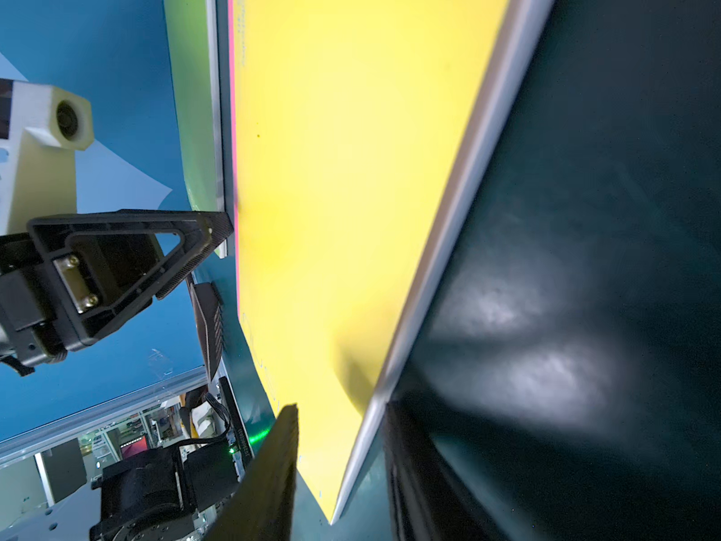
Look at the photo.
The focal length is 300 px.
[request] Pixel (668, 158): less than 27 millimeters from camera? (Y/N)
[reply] N
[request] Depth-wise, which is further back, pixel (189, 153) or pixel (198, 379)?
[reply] Pixel (198, 379) is further away.
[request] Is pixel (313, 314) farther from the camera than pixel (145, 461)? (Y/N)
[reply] N
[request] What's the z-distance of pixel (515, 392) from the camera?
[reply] Its depth is about 62 millimeters.
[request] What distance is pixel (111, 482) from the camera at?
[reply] 328 millimeters.
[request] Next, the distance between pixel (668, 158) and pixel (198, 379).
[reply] 854 millimeters or so.
